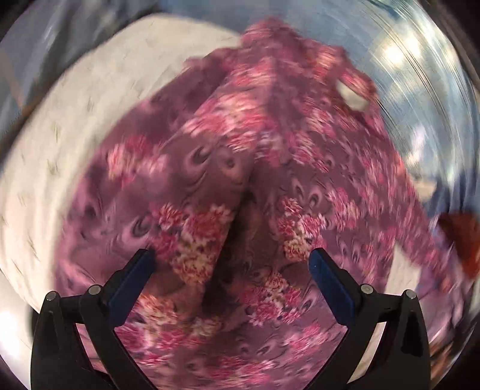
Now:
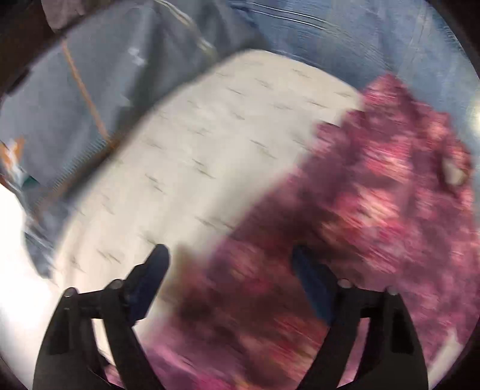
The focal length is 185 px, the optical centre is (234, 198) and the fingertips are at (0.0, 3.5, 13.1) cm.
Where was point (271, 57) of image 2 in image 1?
[162, 20]
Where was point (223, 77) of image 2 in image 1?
[117, 42]
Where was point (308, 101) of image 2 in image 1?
[189, 47]
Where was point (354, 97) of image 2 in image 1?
[235, 39]
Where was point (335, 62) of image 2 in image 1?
[224, 15]
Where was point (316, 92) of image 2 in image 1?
[197, 39]
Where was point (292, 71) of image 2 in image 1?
[180, 28]
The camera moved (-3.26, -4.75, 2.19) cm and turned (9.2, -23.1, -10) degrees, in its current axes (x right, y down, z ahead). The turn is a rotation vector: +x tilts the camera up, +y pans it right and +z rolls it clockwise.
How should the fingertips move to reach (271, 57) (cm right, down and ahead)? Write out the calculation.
In image 1: (162, 20)
Lens distortion: too large to triangulate
Depth ≈ 19.1 cm
Right of the camera ≈ 4.9 cm
Down from the camera ≈ -18.8 cm
Offset = (right, down, depth) - fingertips = (4.9, -18.8, 19.1) - (0.0, 3.5, 13.1) = (4.9, -22.3, 6.0) cm
Would closing now pinch that exact spot? no
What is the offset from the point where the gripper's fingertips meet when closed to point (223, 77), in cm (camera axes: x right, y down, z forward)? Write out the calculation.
In image 1: (117, 42)
Lens distortion: too large to triangulate
Depth ≈ 18.3 cm
Right of the camera ≈ -1.3 cm
Down from the camera ≈ -14.2 cm
Offset = (right, down, depth) - fingertips = (-1.3, -14.2, 18.3) - (0.0, 3.5, 13.1) = (-1.3, -17.7, 5.2) cm
Would closing now pinch that exact spot? no
